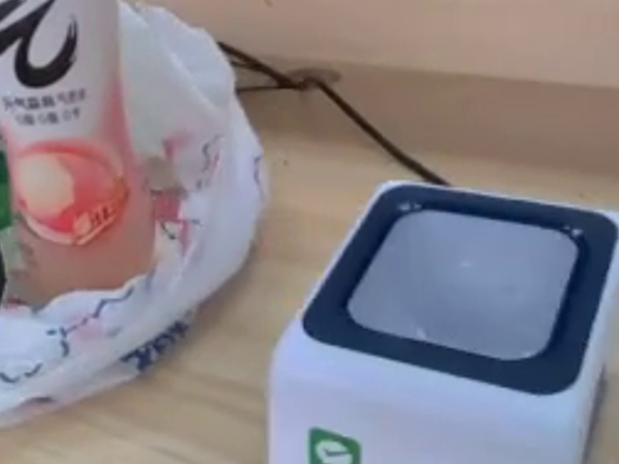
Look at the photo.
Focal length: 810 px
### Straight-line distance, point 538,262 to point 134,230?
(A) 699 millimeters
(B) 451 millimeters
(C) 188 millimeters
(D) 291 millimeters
C

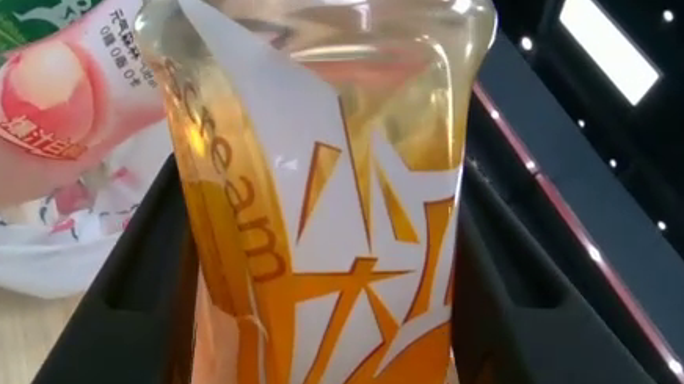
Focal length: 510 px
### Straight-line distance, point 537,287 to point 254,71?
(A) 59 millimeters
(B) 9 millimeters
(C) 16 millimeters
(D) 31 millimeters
A

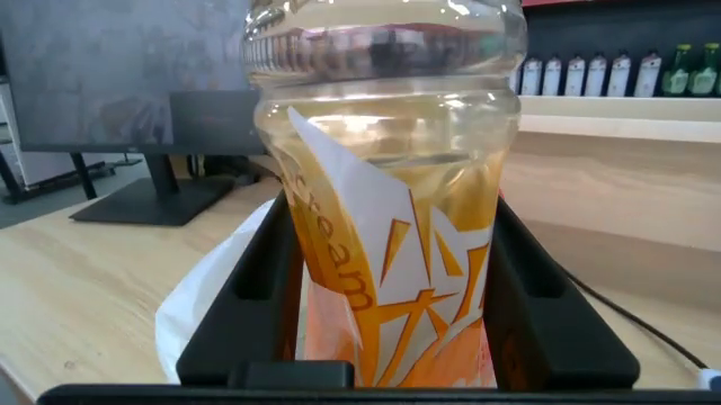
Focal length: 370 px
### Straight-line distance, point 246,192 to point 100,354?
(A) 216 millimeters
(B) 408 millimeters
B

